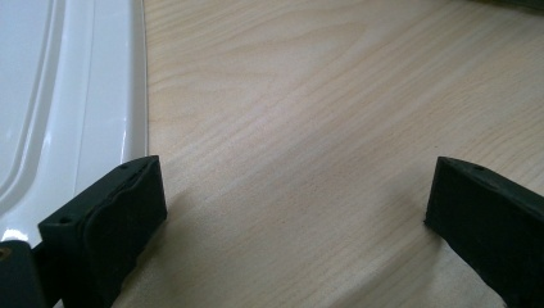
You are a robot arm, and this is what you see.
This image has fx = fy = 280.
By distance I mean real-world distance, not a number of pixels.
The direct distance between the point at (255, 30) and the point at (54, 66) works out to 3.8 inches.
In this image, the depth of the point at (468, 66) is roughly 5.2 inches.
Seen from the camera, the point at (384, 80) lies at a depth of 5.1 inches.
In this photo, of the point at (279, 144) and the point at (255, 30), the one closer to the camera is the point at (279, 144).
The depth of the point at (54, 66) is 5.1 inches.
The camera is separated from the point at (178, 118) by 4.7 inches.
